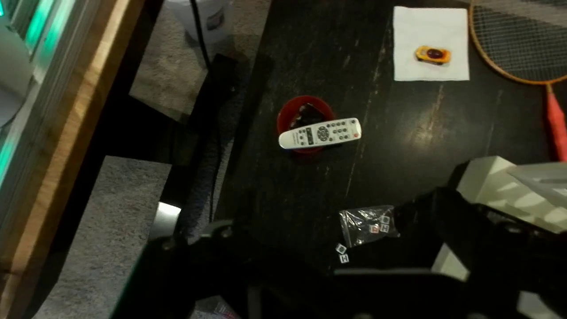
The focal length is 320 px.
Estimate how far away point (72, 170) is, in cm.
40.4
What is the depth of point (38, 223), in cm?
38.8
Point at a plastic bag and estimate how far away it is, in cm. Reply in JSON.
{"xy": [366, 223], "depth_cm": 70.3}
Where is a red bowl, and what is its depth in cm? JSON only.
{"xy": [288, 114], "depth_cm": 66.0}
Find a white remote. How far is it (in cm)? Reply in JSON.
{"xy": [337, 131], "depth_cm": 62.8}
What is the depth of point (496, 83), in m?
0.70
